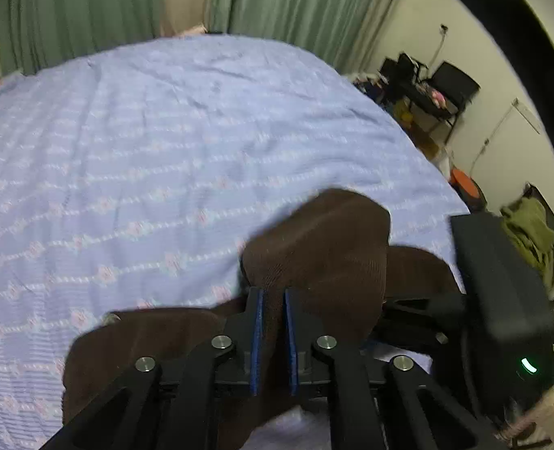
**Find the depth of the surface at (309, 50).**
approximately 73.1 inches

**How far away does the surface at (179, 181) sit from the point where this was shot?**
approximately 13.4 inches

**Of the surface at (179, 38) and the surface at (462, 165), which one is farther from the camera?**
the surface at (462, 165)

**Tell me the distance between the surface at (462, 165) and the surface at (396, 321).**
approximately 86.7 inches

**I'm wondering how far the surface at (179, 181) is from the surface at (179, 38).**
approximately 39.6 inches

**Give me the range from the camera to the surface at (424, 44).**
approximately 63.0 inches

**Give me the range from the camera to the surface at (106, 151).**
approximately 13.4 inches

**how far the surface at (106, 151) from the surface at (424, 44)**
approximately 104.8 inches

